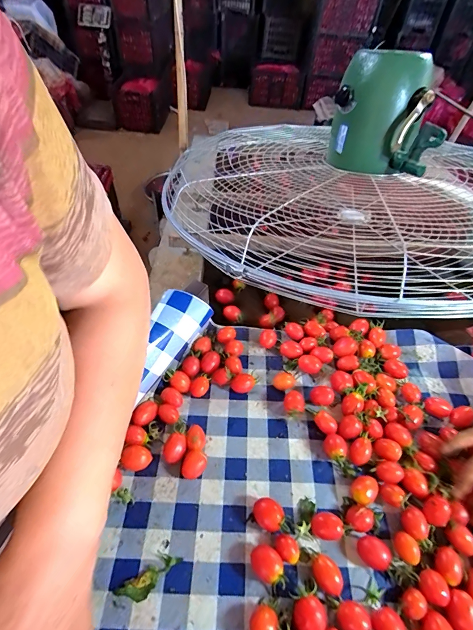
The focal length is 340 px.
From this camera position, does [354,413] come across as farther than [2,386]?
Yes

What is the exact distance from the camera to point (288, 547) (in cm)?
32.2

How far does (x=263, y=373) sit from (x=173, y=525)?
21.0 cm

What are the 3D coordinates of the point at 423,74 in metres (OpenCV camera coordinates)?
(0.281, -0.361, 0.510)

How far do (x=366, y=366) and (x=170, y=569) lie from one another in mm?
329

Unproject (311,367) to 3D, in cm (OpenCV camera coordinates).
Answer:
(10.1, 7.1, 46.1)

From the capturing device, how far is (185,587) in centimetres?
30.8

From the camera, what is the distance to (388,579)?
12.65 inches

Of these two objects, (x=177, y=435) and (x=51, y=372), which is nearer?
(x=51, y=372)

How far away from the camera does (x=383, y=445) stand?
392mm

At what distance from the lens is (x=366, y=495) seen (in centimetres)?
35.5

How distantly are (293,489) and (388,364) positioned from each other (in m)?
0.219

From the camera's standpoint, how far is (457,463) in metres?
0.375

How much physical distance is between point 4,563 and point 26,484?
0.074m

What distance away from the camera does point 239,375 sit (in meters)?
0.447

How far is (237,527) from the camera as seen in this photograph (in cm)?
34.2

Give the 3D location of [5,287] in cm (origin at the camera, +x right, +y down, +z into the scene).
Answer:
(-10.7, -1.3, 15.8)

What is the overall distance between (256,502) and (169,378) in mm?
174

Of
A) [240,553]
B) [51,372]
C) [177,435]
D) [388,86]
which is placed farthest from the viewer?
[388,86]

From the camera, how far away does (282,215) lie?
2.320 feet

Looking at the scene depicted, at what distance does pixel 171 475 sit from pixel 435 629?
27.0 cm

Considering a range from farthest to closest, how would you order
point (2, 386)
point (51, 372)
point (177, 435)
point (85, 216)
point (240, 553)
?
point (177, 435), point (240, 553), point (85, 216), point (51, 372), point (2, 386)

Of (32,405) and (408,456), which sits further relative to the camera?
(408,456)
